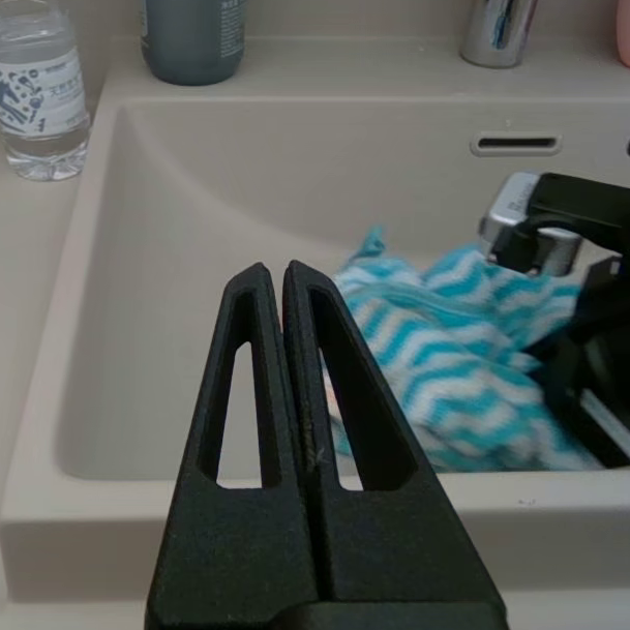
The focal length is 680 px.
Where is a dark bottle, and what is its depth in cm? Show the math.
Location: (190, 50)
Opposite edges: (141, 10), (244, 10)
Span in pixels = 244 - 141 = 103 px
True span ~ 7.0 cm
Depth = focal length * true span / span in pixels = 680 * 7.0 / 103 = 46.2 cm
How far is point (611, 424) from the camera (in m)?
0.285
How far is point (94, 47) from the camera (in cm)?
53.5
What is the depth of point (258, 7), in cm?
52.5
